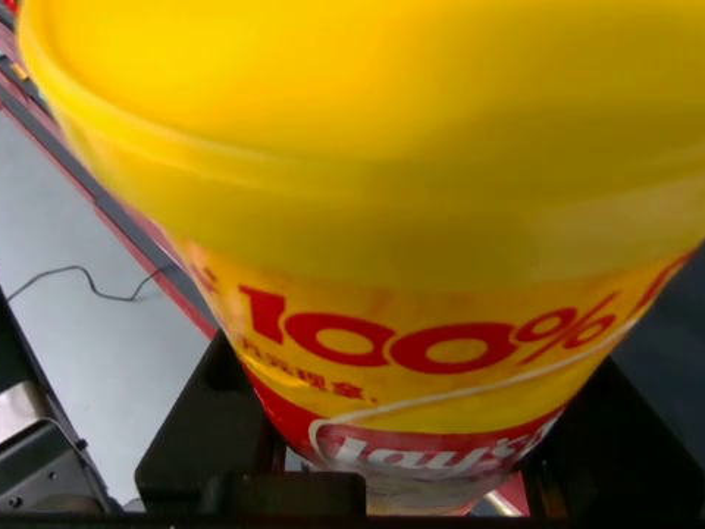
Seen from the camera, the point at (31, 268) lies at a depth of 1.55 meters.
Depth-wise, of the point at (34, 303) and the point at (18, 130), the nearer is the point at (34, 303).
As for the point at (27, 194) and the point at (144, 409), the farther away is the point at (27, 194).
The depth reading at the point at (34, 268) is 1.55 meters.
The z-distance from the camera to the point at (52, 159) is 1.78 meters.
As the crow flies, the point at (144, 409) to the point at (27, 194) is 1.00 meters.
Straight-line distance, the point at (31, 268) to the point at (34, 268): 0.01 meters.
